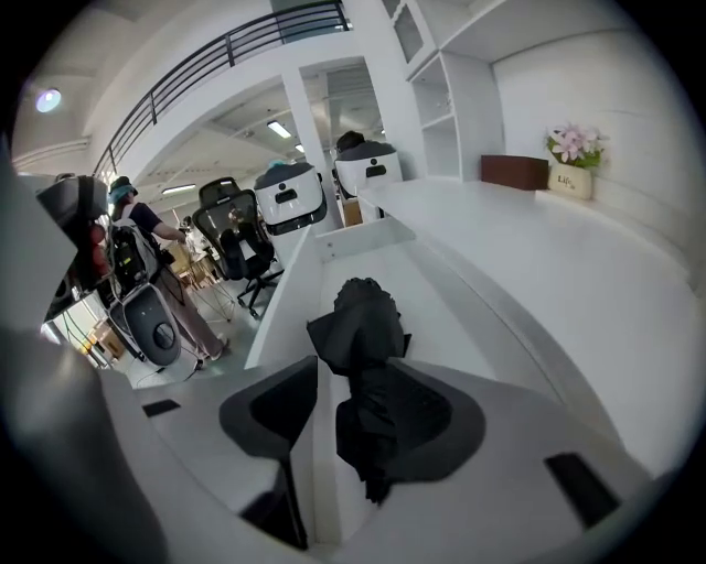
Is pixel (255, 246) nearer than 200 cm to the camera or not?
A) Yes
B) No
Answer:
A
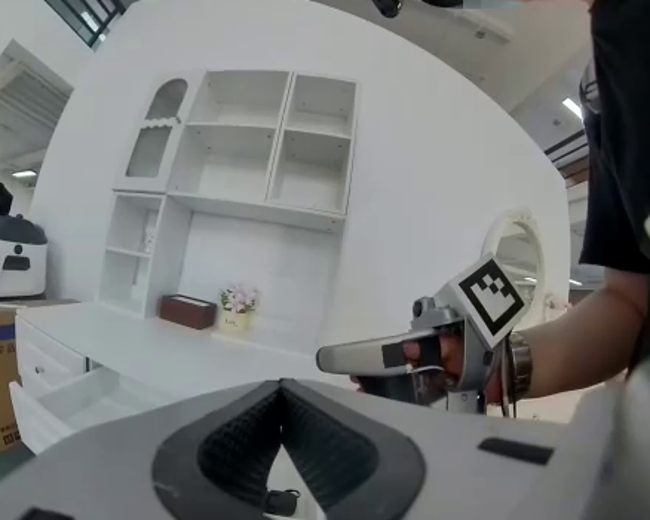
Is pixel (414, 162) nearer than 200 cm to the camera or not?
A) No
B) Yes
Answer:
B
